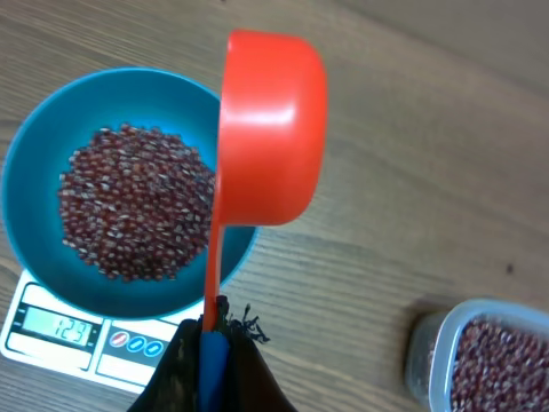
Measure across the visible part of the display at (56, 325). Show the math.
Real span ≈ 5.1 cm
Edge pixels: (25, 317), (88, 335)
Span in the image = √((88 - 25)² + (335 - 317)²) = 66 px
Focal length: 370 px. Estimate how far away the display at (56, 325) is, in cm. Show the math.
Depth = focal length × real span / span in the image = 370 × 5.1 / 66 = 28.6 cm
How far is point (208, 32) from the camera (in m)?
0.381
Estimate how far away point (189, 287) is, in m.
0.265
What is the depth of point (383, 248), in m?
0.369
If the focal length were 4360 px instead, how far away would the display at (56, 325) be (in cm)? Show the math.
Depth = focal length × real span / span in the image = 4360 × 5.1 / 66 = 336.9 cm
